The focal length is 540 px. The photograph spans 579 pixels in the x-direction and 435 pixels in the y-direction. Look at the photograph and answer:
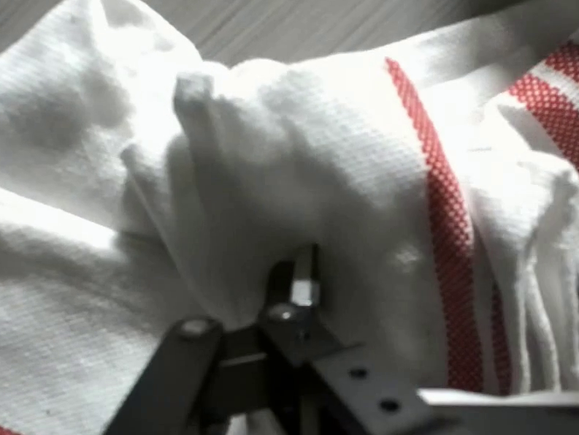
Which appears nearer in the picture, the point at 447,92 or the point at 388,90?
the point at 388,90

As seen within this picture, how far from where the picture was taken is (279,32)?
0.558 ft

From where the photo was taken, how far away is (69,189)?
0.541 ft

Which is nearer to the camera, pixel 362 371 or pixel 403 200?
pixel 362 371

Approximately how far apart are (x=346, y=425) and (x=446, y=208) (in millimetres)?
55

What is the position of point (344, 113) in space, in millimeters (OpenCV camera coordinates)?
(13, -24, 121)

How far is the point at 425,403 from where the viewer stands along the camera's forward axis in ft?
0.28

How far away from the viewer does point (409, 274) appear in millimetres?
131

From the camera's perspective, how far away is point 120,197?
16.2 cm

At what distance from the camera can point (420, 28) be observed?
0.17 meters

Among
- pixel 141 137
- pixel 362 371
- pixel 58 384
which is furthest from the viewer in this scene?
pixel 58 384

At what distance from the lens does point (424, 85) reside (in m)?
0.17

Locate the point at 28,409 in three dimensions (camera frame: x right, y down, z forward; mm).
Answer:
(-80, 60, 173)

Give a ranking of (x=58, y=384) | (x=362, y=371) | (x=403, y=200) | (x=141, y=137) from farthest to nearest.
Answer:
(x=58, y=384) → (x=141, y=137) → (x=403, y=200) → (x=362, y=371)

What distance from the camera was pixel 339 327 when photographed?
0.15 meters

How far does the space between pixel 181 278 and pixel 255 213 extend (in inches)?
1.42

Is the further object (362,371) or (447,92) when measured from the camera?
(447,92)

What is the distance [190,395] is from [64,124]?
0.325 feet

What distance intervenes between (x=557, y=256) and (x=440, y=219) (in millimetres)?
35

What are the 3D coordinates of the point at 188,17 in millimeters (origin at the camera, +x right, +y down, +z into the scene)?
(-31, -63, 170)

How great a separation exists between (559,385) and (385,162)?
0.07 metres

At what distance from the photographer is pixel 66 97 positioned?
156mm
